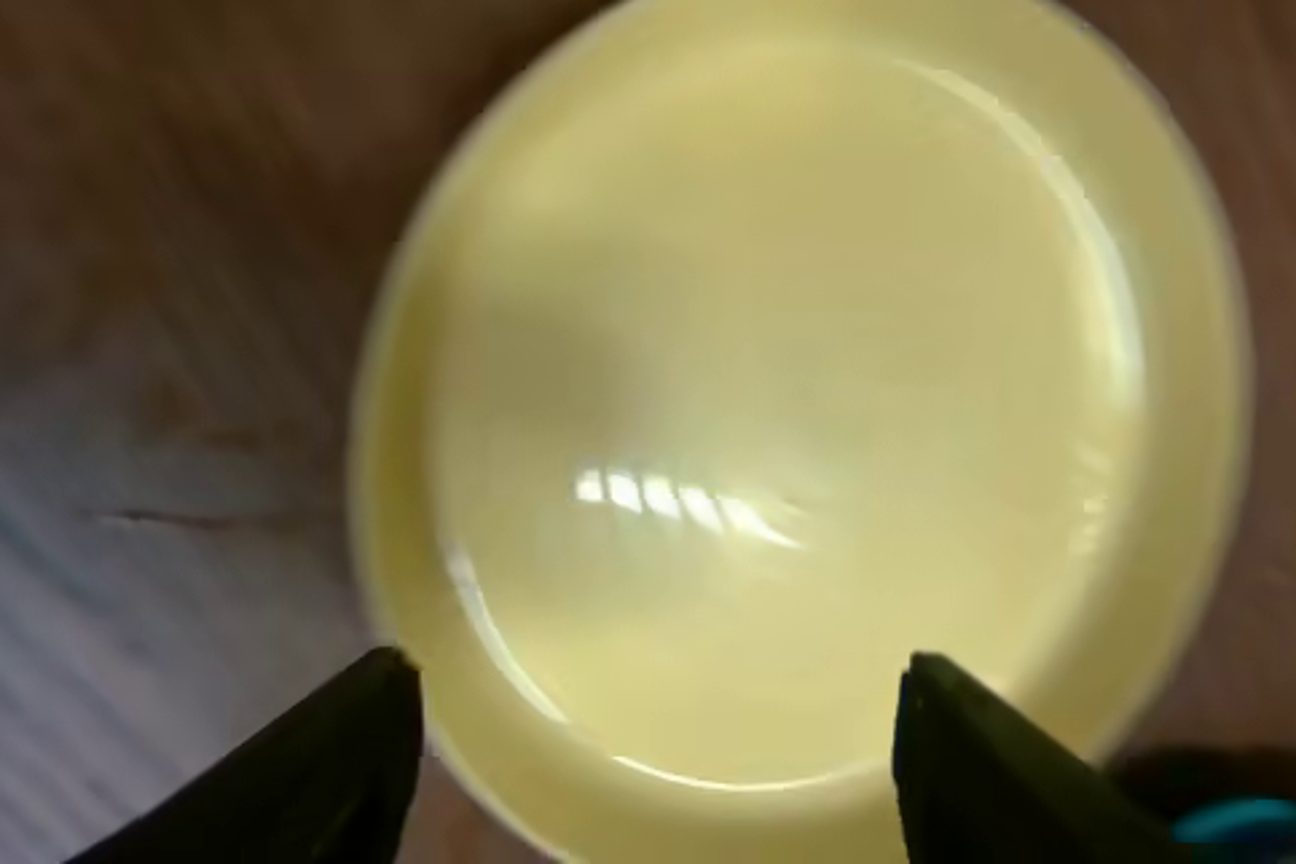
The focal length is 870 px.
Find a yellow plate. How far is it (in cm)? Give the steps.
Location: (800, 422)
Edges: (358, 405), (1246, 405)
Size in pixels = 1246 - 358 = 888 px
Physical size: about 18.7 cm
Distance = focal length * physical size / size in pixels = 870 * 18.7 / 888 = 18.3 cm
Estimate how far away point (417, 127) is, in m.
0.16
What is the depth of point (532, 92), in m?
0.16
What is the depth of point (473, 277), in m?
0.16
